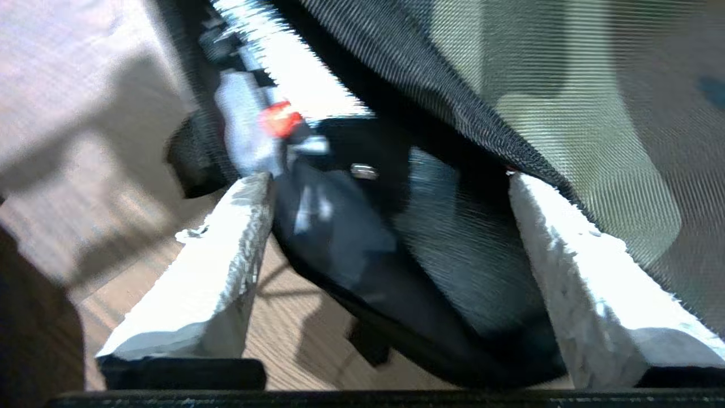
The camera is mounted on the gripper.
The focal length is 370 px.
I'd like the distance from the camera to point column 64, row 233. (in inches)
Around 12.8 inches.

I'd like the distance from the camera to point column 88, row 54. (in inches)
Around 11.6 inches.

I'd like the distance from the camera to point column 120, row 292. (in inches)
Around 13.5 inches.

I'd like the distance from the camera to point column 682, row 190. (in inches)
Around 8.3 inches.

